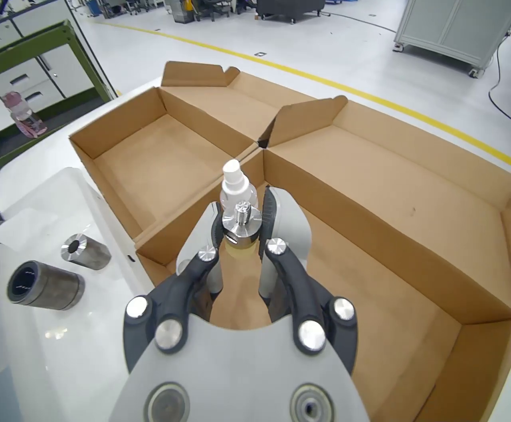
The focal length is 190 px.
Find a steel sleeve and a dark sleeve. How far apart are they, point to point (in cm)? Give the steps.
Steel sleeve: at (86, 252), depth ≈ 24.4 cm
Dark sleeve: at (43, 284), depth ≈ 20.9 cm
Offset across the image ≈ 4.2 cm
Depth offset = 24.4 − 20.9 = 3.5 cm
Straight-line distance = √(offset across the image² + depth offset²) = √(4.2² + 3.5²) = 5.5 cm
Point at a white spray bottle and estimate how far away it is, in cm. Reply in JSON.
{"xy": [236, 187], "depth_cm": 17.4}
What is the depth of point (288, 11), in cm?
254.2
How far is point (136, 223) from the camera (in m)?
0.299
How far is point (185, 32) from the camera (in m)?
2.872
